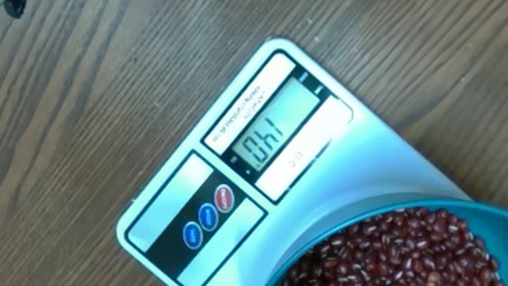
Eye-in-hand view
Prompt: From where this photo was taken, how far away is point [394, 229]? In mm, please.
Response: 251 mm.

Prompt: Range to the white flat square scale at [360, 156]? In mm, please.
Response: About 277 mm.

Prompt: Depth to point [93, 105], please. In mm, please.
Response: 297 mm from the camera.

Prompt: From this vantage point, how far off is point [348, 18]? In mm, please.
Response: I'd estimate 283 mm.

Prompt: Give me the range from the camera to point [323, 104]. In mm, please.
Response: It's about 274 mm away.

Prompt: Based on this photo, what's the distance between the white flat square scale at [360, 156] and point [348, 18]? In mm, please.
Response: They're about 78 mm apart.

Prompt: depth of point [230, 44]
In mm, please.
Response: Looks like 288 mm.

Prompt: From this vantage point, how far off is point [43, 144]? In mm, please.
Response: Point [43, 144] sits about 303 mm away.

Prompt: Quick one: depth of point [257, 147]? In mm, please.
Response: About 282 mm.

